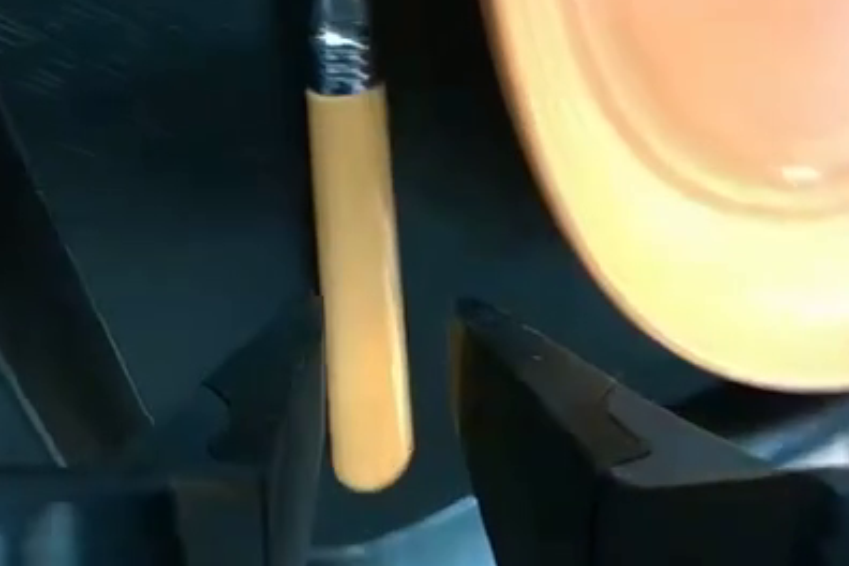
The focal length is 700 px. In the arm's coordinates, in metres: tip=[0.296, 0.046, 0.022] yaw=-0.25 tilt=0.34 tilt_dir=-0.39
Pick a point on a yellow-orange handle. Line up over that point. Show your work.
Yellow-orange handle: at (356, 245)
Where the gripper would land: (359, 283)
Error right in the picture ~ 0.000 m
Error up in the picture ~ 0.006 m
Picture right, in the arm's axes = (cos(yaw), sin(yaw)) = (cos(-0.25), sin(-0.25)) = (0.969, -0.247)
Picture up, in the arm's axes = (-sin(yaw), cos(yaw)) = (0.247, 0.969)
Move = error right * picture right + error up * picture up = 0.000 * (0.969, -0.247) + 0.006 * (0.247, 0.969) = (0.001, 0.006) m
New position = tip + move = (0.296, 0.046) + (0.001, 0.006) = (0.297, 0.052) m
Distance to move = sqrt(0.001**2 + 0.006**2) = 0.006 m
Already lined up (within 0.02 m)? 0.006 < 0.02, so yes
